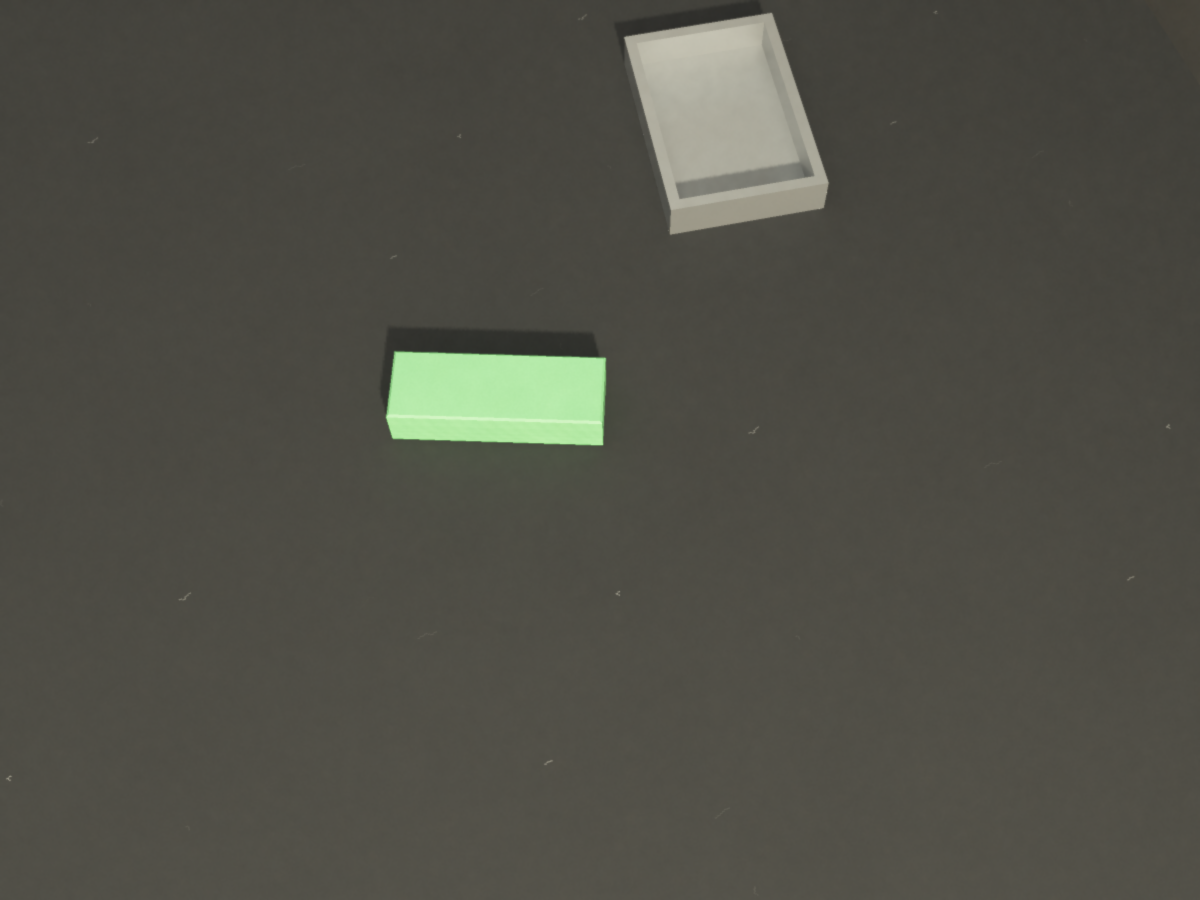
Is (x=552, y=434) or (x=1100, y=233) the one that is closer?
(x=552, y=434)

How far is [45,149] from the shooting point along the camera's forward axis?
2.076 ft

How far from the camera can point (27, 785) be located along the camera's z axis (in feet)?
1.664

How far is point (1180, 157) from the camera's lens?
62.1 centimetres

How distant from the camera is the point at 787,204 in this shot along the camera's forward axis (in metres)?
0.605

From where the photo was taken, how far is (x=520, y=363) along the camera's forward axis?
0.559 meters

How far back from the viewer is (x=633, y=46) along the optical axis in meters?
0.632

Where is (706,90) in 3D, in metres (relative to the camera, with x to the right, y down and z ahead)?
(0.046, -0.155, 0.638)

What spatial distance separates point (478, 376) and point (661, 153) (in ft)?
0.418

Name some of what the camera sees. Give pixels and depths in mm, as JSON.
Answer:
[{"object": "tray", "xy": [723, 124], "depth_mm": 629}]

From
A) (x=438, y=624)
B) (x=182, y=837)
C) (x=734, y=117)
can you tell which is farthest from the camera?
(x=734, y=117)

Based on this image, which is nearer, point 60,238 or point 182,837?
point 182,837

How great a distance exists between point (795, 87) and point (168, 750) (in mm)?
362

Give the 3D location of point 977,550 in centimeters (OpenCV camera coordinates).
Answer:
(13.8, 3.7, 54.1)

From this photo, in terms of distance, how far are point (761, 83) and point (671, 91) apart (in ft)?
0.129

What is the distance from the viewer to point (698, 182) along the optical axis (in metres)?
0.615

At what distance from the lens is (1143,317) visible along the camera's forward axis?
1.920ft

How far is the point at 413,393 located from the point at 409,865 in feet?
0.561
